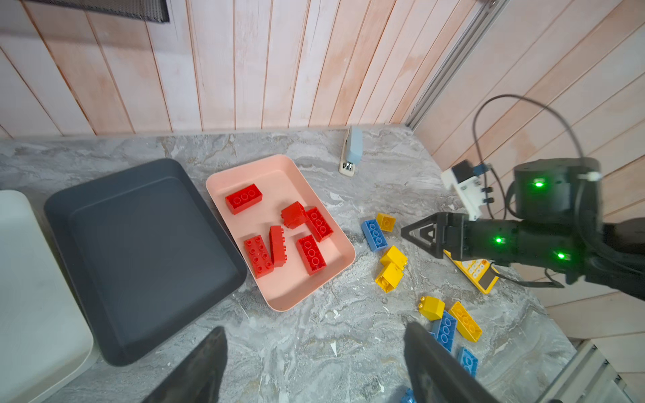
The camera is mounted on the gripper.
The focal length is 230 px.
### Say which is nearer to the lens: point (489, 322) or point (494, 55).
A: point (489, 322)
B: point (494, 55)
A

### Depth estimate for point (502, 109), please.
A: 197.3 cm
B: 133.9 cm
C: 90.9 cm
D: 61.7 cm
D

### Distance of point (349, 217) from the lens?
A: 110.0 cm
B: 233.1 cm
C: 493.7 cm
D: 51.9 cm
D

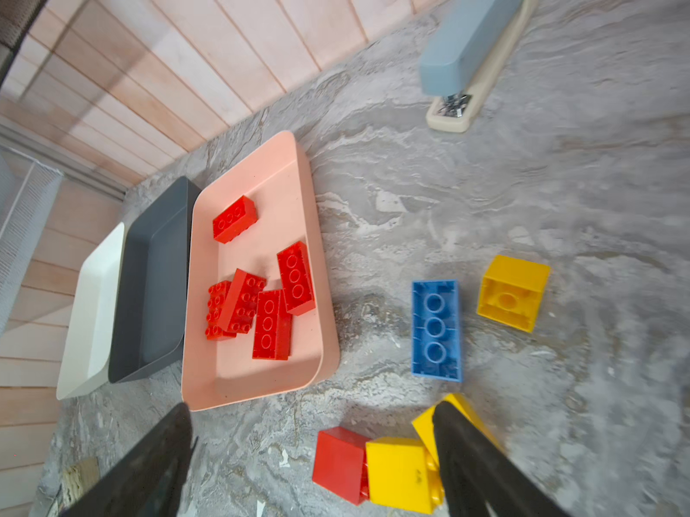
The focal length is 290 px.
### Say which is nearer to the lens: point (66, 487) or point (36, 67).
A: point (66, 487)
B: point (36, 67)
A

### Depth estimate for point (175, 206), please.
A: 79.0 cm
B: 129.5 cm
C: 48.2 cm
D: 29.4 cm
C

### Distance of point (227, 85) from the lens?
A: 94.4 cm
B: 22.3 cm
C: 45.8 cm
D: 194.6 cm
C

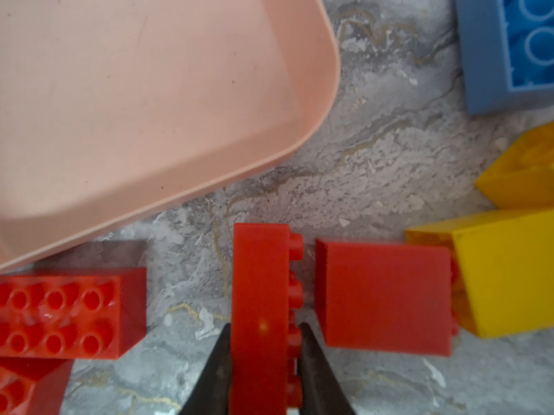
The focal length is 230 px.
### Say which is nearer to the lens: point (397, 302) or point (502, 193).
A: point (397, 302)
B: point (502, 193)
A

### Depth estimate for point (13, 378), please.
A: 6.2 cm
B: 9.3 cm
B

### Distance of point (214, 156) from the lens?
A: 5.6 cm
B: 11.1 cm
B

